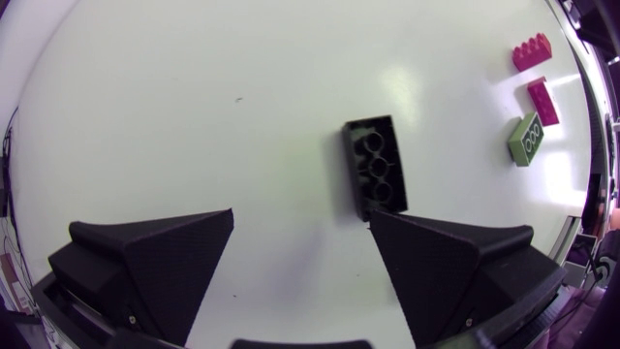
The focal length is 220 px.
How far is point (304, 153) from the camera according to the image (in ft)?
0.502

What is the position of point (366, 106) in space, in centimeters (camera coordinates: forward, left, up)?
(15.4, -4.9, 3.8)

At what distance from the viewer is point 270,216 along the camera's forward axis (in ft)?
0.495

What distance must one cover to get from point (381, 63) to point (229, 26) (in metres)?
0.132

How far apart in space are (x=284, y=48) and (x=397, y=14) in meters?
0.114

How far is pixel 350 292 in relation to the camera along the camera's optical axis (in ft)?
0.481

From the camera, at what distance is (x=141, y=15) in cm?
16.5

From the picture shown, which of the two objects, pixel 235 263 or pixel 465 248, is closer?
pixel 465 248

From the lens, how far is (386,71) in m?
0.155

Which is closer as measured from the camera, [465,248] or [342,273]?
[465,248]

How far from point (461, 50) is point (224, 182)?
0.819ft

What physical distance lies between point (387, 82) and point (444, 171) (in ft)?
0.276

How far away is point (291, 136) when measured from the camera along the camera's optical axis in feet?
0.505

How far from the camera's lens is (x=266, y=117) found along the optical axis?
0.508ft

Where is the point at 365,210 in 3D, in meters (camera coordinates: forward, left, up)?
(0.128, -0.040, -0.032)

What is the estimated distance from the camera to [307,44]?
158 mm

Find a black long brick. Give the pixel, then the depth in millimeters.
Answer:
[373, 167], 132 millimeters
